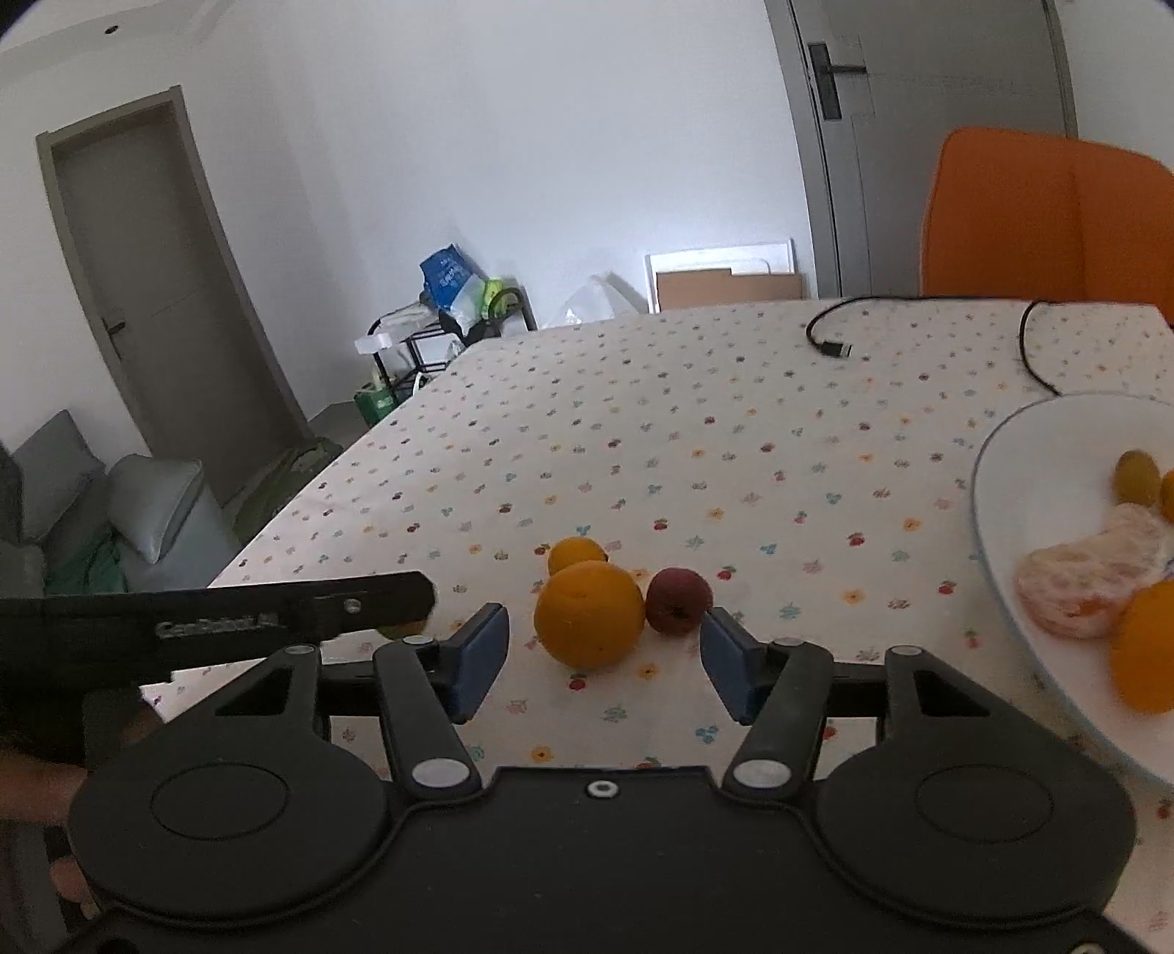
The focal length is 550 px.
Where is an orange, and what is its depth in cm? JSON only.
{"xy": [588, 614], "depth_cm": 17.6}
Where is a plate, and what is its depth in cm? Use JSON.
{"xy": [1045, 465], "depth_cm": 17.6}
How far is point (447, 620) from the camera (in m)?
0.233
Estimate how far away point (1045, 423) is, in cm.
18.2
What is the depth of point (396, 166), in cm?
167.9
